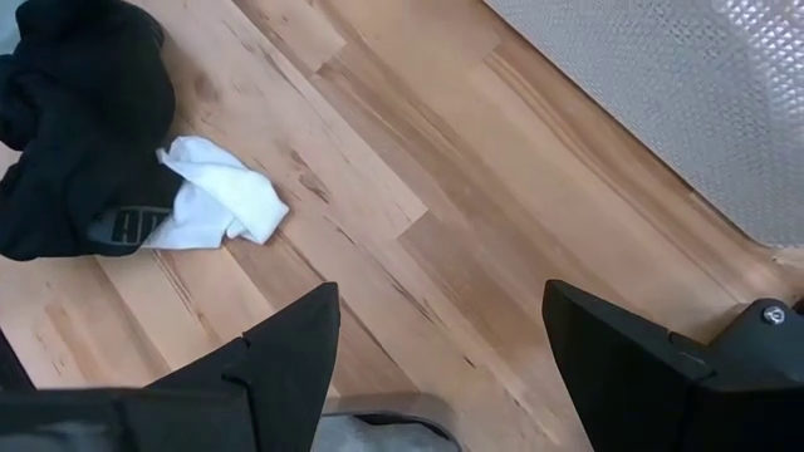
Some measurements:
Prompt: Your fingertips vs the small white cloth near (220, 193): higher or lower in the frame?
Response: In the frame, the fingertips appear lower than the small white cloth near (220, 193).

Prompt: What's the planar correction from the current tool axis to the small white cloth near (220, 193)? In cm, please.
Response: To center the small white cloth near (220, 193) on the tool axis, the gripper moves 14.7 cm to the left and 2.4 cm down.

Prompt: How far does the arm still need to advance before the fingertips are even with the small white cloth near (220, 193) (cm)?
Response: Measured along the approach axis, the fingertips are short of the small white cloth near (220, 193) by 18.5 cm.

